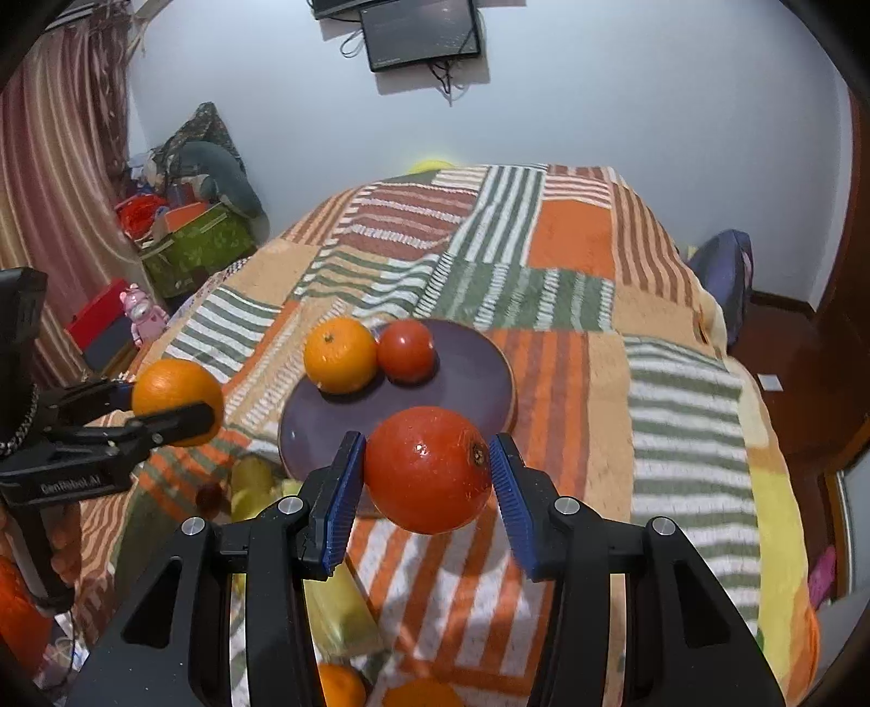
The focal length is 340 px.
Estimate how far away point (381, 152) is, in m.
1.13
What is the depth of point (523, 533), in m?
0.07
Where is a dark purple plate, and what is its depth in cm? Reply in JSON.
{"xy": [472, 381], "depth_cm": 25.9}
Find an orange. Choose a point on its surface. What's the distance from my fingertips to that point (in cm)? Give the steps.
Where the fingertips would meet: pixel (428, 453), depth ≈ 12.9 cm
Orange: pixel (340, 357), depth ≈ 26.1 cm
Forward = object depth - fingertip depth = 26.1 - 12.9 = 13.2 cm
Right of the fingertips ≈ -6.9 cm
Down from the fingertips ≈ -3.9 cm
Straight-line distance = sqrt(forward^2 + right^2 + down^2) = sqrt(13.2^2 + (-6.9)^2 + (-3.9)^2) = 15.4 cm
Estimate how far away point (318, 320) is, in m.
0.36
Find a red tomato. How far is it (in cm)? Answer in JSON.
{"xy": [427, 477], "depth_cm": 9.9}
